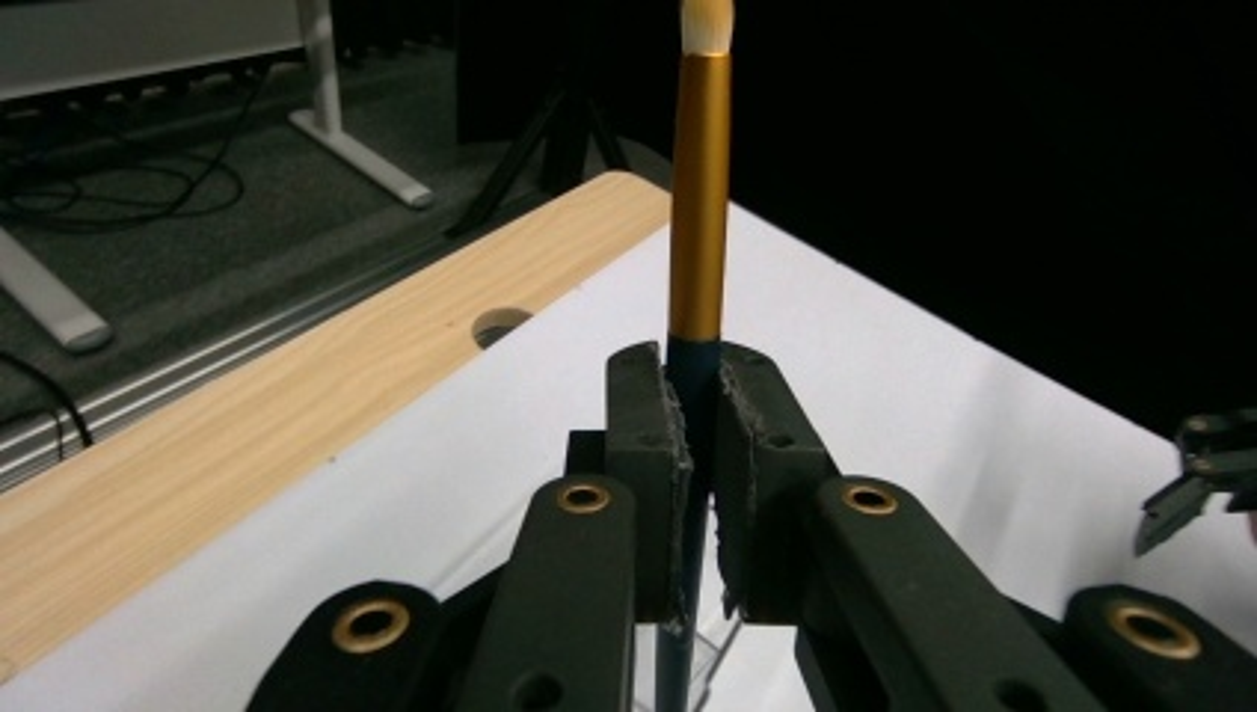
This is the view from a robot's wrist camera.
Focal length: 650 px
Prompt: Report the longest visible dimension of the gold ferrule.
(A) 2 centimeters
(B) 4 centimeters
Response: (B) 4 centimeters

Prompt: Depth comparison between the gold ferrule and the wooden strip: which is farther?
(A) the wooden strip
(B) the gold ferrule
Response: (A) the wooden strip

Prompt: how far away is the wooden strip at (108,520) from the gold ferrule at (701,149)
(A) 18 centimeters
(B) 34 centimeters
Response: (B) 34 centimeters

